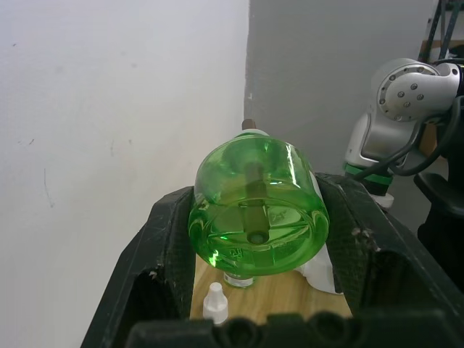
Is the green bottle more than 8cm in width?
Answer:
nope
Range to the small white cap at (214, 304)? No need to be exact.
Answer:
The depth is 30cm.
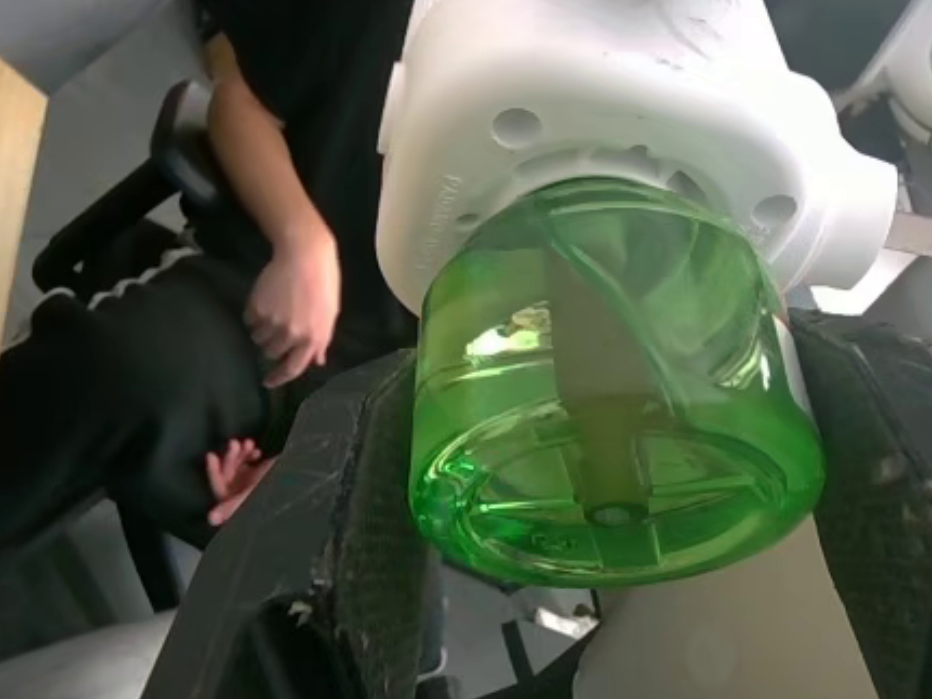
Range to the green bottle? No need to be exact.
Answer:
The depth is 8cm.
